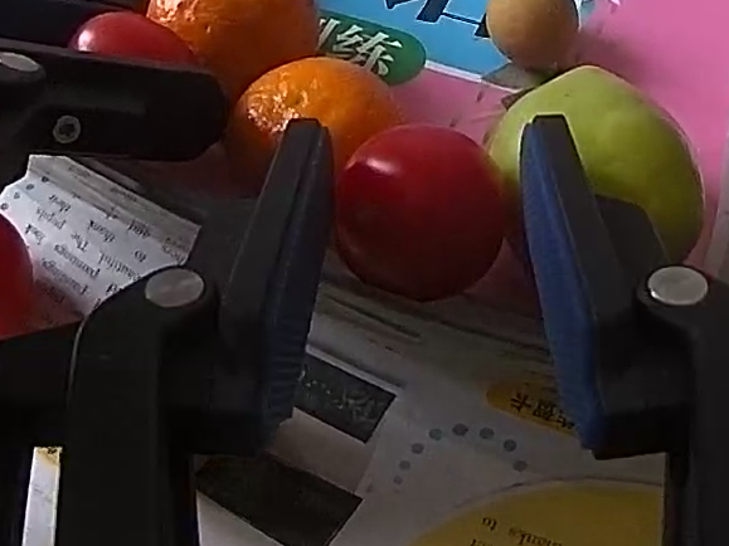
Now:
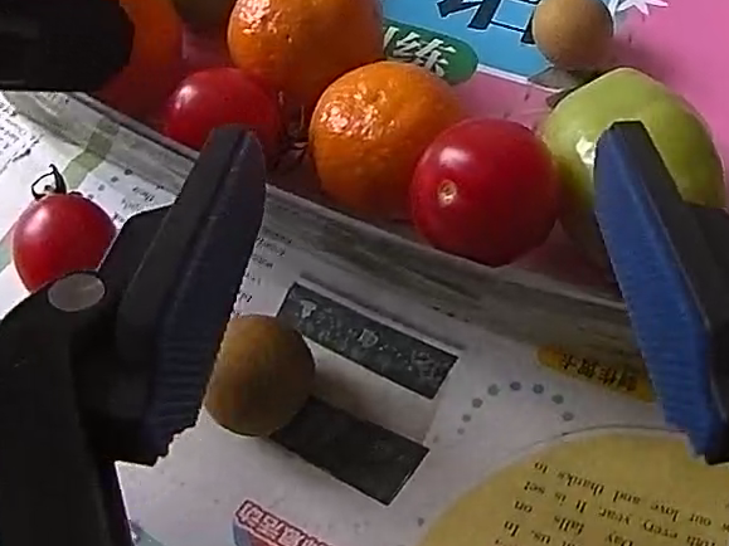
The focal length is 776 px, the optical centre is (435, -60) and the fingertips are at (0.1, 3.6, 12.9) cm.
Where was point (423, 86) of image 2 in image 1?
[355, 86]
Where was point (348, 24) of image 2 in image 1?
[278, 15]
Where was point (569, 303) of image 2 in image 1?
[520, 334]
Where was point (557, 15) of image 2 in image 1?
[513, 4]
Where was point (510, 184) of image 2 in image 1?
[446, 196]
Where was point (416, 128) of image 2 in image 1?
[342, 133]
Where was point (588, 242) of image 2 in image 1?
[526, 258]
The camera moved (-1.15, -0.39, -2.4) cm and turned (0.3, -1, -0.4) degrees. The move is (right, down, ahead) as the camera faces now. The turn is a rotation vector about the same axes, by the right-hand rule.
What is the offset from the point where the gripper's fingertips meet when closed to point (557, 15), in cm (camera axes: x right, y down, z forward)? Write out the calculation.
In image 1: (513, 4)
Lens distortion: small
Corrected for the turn = (513, 4) rotated by (-0.3, 1, 0.4) degrees = (526, 9)
Disparity in x = 526 − 557 = -31 px
Pixels from centre = 526 − 435 = 91 px
Depth = (focal length × move right − pixels from centre × move ahead) ÷ disparity = (776 × (-1.15) − 91 × (-2.4)) ÷ (-31) = (-892.4 − (-218.4)) ÷ (-31) = -674 ÷ (-31) = 21.7 cm
Right of the camera = (x − centre x) × depth ÷ focal length = (557 − 435) × 21.7 ÷ 776 = 3.4 cm
Down from the camera = (y − centre y) × depth ÷ focal length = (15 − (-60)) × 21.7 ÷ 776 = 2.1 cm
Offset = (right, down, depth) − fingertips = (3.4, 2.1, 21.7) − (0.1, 3.6, 12.9) = (3.3, -1.5, 8.8) cm
Would closing now pinch that exact spot? no
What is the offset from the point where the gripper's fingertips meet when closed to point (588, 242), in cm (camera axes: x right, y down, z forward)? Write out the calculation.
In image 1: (526, 258)
Lens distortion: too large to triangulate
Estimated depth ≈ 15.4 cm
Right of the camera ≈ 3.3 cm
Down from the camera ≈ 6.4 cm
Offset = (right, down, depth) − fingertips = (3.3, 6.4, 15.4) − (0.1, 3.6, 12.9) = (3.2, 2.8, 2.5) cm
Would closing now pinch that exact spot? no
